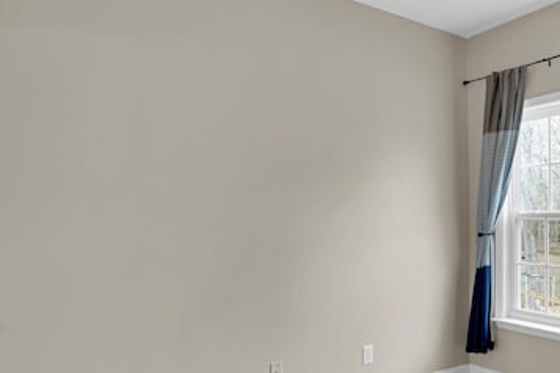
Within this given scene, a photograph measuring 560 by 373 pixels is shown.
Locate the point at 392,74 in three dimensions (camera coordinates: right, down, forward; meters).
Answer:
(0.81, -0.79, 3.54)

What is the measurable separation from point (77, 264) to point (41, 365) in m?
0.48

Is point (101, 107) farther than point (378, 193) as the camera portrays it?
No

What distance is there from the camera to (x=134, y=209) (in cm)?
268

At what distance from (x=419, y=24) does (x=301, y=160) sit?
1486mm

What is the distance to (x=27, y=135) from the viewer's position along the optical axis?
251cm

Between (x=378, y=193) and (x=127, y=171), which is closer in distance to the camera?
(x=127, y=171)

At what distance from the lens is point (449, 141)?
378cm

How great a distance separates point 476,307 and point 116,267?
8.13 ft

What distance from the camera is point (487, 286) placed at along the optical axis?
3490 millimetres

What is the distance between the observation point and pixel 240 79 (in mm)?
3000

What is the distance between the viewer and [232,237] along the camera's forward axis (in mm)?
2891

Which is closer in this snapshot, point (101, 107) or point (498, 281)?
point (101, 107)

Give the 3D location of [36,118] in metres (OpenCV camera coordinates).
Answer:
(-1.08, -0.30, 2.54)

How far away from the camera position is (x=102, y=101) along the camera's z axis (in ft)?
8.75

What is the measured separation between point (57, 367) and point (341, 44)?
245cm

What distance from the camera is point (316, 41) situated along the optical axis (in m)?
3.26

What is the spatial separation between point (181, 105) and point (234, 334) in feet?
4.22

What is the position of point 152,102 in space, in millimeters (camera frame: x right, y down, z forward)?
(-627, -419, 2770)

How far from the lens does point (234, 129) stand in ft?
9.69

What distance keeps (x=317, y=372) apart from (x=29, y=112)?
6.83 ft
